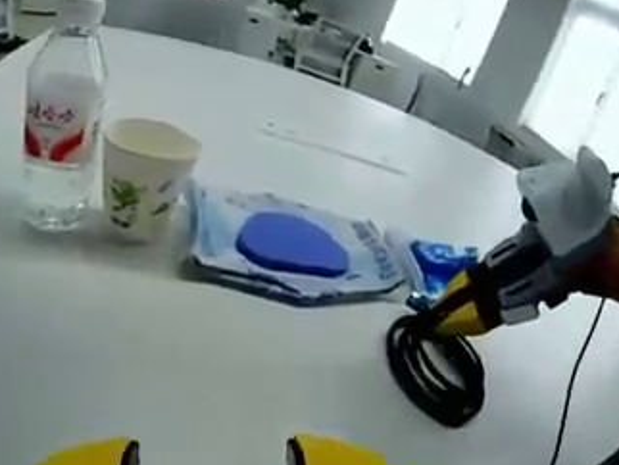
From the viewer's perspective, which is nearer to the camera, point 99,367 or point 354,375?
point 99,367

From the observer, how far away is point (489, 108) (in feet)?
10.231

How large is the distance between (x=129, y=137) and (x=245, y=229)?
0.416ft

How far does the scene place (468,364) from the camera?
34.3 centimetres

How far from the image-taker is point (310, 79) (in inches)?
44.57

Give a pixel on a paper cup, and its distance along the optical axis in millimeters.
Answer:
(148, 175), 258 millimeters

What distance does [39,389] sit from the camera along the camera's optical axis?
170 mm

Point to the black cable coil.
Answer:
[435,367]

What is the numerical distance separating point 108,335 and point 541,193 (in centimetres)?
31.9

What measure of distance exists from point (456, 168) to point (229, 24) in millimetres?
780

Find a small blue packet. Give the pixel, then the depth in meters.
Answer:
(443, 266), 0.439 meters

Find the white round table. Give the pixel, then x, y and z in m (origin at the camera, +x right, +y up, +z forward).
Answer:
[12, 364], at (-0.161, -0.072, 0.171)

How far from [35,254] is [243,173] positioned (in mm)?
267

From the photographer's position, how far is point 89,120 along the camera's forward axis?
9.00 inches

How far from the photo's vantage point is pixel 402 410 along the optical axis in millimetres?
278

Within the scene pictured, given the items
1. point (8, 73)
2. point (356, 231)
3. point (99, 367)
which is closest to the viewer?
point (99, 367)

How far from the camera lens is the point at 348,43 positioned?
343.2 centimetres

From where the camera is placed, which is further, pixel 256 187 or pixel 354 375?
pixel 256 187

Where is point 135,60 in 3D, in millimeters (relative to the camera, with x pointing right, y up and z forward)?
(-328, 354, 709)

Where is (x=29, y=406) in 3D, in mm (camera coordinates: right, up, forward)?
(-141, -91, 159)

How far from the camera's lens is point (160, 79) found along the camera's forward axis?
64.8 cm

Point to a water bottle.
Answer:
(62, 114)
